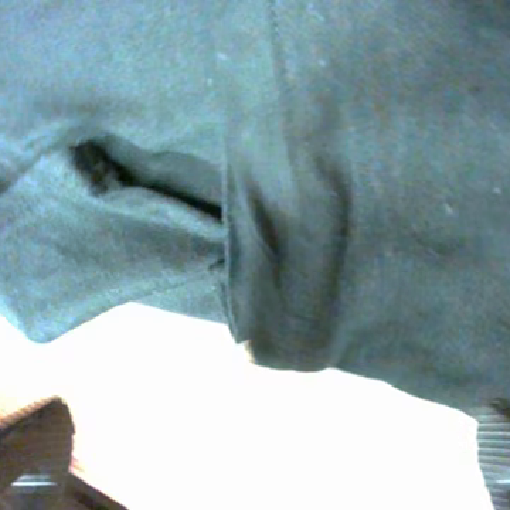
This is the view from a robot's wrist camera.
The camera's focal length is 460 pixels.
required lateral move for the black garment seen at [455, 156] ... right
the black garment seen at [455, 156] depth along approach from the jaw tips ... 7.2 cm
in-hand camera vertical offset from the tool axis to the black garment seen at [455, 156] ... 3.9 cm up
